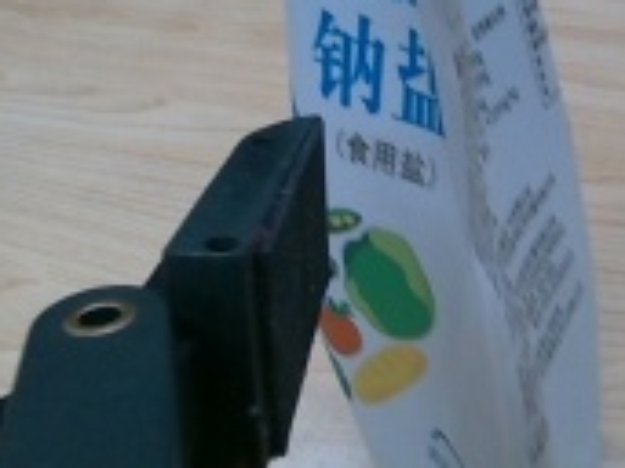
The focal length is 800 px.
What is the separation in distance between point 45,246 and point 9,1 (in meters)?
0.194

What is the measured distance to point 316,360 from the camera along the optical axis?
0.698ft

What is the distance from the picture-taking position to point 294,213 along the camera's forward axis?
85 millimetres

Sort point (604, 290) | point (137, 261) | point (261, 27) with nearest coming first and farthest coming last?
point (604, 290)
point (137, 261)
point (261, 27)

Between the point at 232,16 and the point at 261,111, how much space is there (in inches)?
3.37

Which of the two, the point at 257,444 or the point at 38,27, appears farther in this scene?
the point at 38,27

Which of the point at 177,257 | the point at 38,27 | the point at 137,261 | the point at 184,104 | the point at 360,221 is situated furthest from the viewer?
the point at 38,27

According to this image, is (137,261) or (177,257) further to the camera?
(137,261)

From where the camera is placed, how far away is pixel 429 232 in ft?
0.326

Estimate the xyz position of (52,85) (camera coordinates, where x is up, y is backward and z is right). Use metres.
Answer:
(0.061, -0.337, -0.103)

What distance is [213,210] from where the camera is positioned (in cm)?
8.2

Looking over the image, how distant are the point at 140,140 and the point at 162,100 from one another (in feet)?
0.085

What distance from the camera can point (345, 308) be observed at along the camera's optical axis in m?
0.125

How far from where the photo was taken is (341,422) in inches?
7.78

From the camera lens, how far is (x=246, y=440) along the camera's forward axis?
7.9cm

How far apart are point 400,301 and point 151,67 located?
0.250 m

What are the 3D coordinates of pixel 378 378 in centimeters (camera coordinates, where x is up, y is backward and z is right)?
(-2.4, -13.7, 1.2)

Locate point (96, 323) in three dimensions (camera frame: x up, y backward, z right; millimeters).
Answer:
(-8, -77, -19)

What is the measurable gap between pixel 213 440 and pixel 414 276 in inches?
1.53

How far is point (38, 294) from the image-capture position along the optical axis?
24.6cm

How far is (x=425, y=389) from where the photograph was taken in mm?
123

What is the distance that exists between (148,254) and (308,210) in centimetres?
16.8
